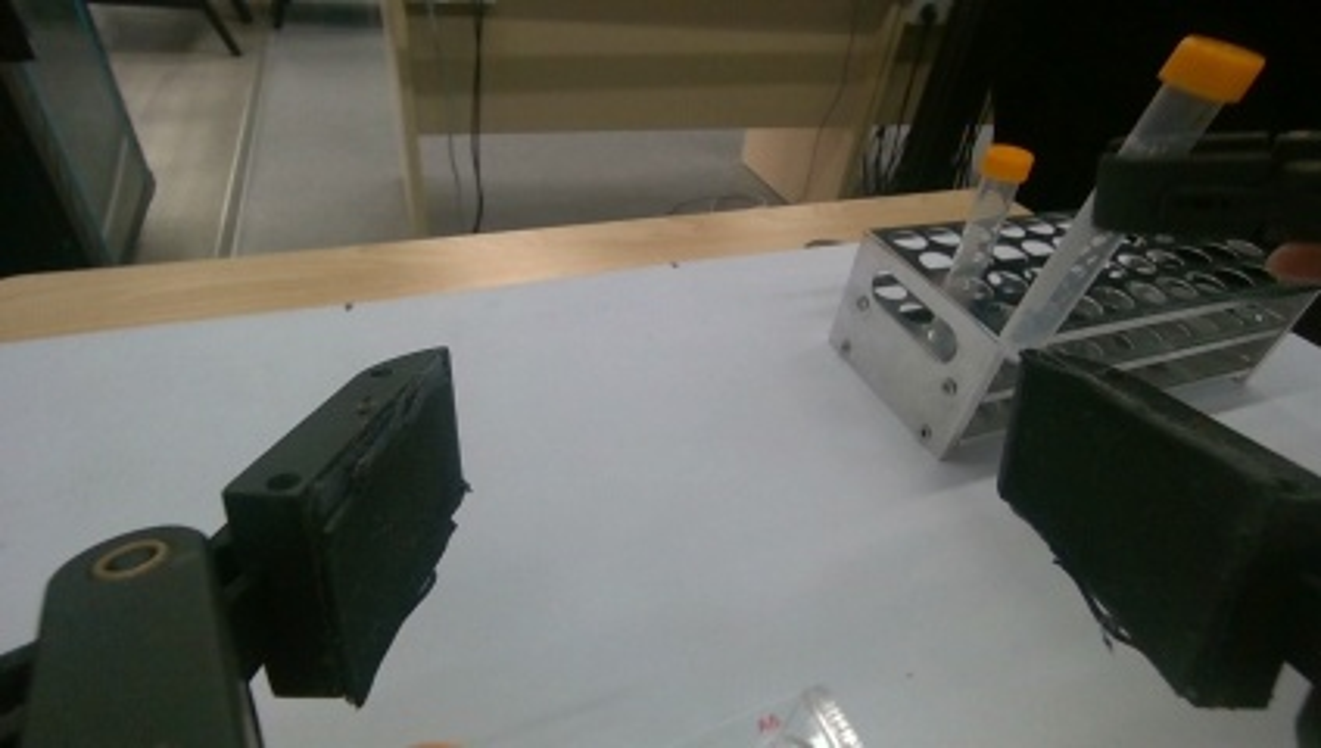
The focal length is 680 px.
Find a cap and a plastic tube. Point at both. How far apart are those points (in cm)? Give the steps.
Cap: pixel (1213, 70), depth ≈ 18.8 cm
Plastic tube: pixel (1007, 163), depth ≈ 30.7 cm
Offset in the image plane ≈ 1.2 cm
Depth offset = 30.7 − 18.8 = 11.9 cm
Total distance = √(offset in the image plane² + depth offset²) = √(1.2² + 11.9²) = 12.0 cm
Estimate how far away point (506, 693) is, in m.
0.222
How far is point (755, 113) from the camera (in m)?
1.662
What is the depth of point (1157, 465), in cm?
7.5
